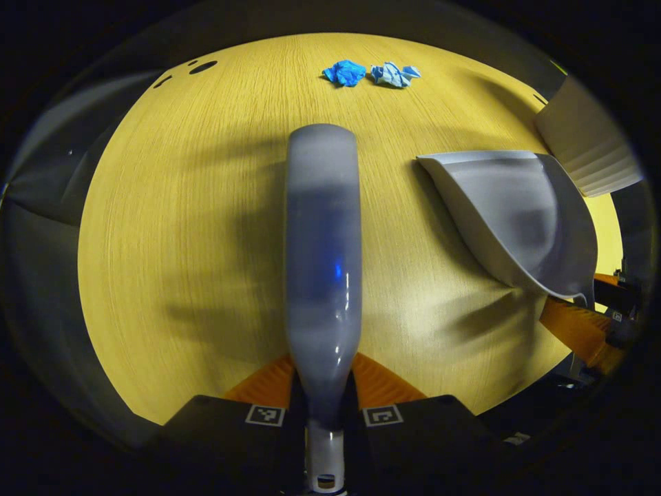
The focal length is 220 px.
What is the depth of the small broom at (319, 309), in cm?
11.4
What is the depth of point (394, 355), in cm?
14.5
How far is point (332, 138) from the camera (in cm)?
11.9
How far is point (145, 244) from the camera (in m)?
0.149
